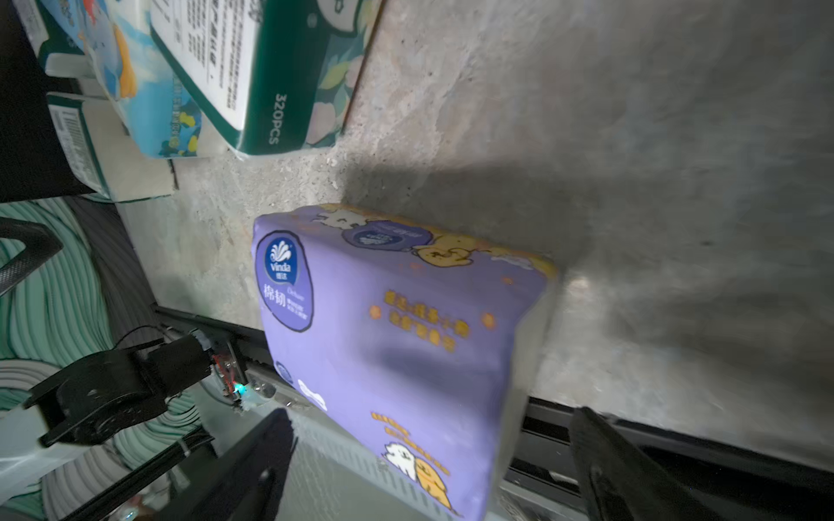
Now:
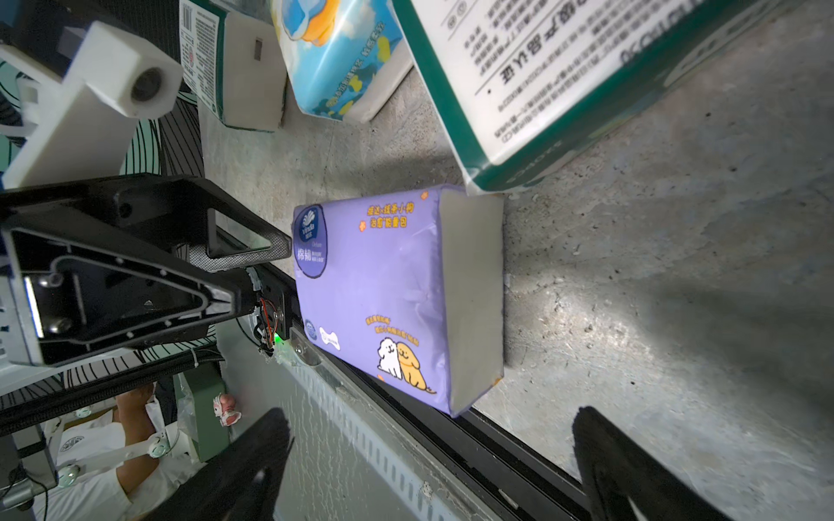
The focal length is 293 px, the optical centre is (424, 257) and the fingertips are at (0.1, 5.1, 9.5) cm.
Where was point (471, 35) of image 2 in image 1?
[189, 41]
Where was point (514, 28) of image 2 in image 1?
[201, 24]
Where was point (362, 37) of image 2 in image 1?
[166, 78]
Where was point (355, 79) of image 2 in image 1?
[184, 116]
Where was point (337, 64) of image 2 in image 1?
[156, 107]
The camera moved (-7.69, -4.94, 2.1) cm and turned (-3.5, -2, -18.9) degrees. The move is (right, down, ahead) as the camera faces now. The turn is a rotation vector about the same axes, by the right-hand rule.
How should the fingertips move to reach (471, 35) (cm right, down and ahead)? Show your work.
Same point in image 1: (189, 41)
Lens distortion: small
Corrected for the turn = (189, 41) rotated by (3.5, 2, 18.9) degrees = (280, -49)
Shift in x = 280 - 471 = -191 px
Pixels from centre = 280 - 424 = -144 px
Depth = (focal length * move right - pixels from centre * move ahead) / shift = (293 * (-7.69) - (-144) * 2.1) / (-191) = (-2253.17 - (-302.4)) / (-191) = -1950.77 / (-191) = 10.2 cm
Right of the camera ~ 1.6 cm
Down from the camera ~ -7.2 cm
From the fingertips = (right, down, depth) - fingertips = (1.6, -7.2, 10.2) - (0.1, 5.1, 9.5) = (1.5, -12.3, 0.7) cm
Would closing now pinch that exact spot? no
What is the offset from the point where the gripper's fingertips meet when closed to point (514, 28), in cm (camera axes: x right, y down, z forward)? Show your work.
Same point in image 1: (201, 24)
Lens distortion: small
Corrected for the turn = (201, 24) rotated by (3.5, 2, 18.9) degrees = (297, -63)
Shift in x = 297 - 514 = -217 px
Pixels from centre = 297 - 424 = -127 px
Depth = (focal length * move right - pixels from centre * move ahead) / shift = (293 * (-7.69) - (-127) * 2.1) / (-217) = (-2253.17 - (-266.7)) / (-217) = -1986.47 / (-217) = 9.2 cm
Right of the camera ~ 2.8 cm
Down from the camera ~ -6.8 cm
From the fingertips = (right, down, depth) - fingertips = (2.8, -6.8, 9.2) - (0.1, 5.1, 9.5) = (2.7, -11.9, -0.3) cm
Would closing now pinch that exact spot? no
